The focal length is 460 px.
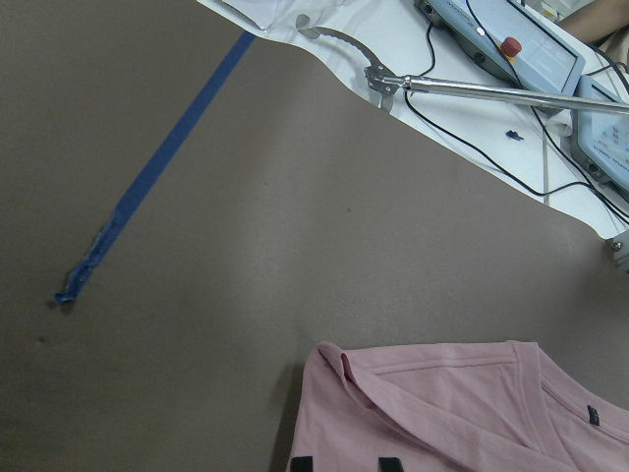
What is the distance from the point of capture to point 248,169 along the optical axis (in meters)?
0.297

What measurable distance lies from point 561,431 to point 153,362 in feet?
0.855

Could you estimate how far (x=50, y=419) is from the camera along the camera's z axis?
192 millimetres

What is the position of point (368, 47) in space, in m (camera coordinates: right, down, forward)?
(0.072, -0.257, 0.616)

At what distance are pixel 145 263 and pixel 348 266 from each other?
0.401 ft

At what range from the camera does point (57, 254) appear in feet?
0.737

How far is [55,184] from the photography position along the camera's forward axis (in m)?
0.241

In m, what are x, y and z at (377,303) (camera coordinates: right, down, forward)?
(0.040, 0.041, 0.289)

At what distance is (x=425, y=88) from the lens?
57.2 centimetres

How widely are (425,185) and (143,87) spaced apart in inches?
8.49

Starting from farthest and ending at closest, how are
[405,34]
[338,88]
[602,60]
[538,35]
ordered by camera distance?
[602,60] > [538,35] > [405,34] > [338,88]

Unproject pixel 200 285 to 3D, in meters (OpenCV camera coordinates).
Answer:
(-0.061, 0.025, 0.247)

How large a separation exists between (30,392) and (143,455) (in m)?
0.055

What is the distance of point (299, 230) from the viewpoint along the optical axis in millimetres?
291

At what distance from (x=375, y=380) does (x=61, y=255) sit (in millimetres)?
179

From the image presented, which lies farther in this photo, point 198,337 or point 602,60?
point 602,60

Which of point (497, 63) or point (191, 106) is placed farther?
point (497, 63)

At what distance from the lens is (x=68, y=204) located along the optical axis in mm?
239

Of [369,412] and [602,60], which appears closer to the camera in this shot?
[369,412]

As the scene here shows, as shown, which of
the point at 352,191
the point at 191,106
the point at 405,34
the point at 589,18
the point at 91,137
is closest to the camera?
the point at 91,137

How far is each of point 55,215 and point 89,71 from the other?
106 millimetres

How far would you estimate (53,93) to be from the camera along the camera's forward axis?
266 mm

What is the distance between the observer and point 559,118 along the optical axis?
0.714 meters
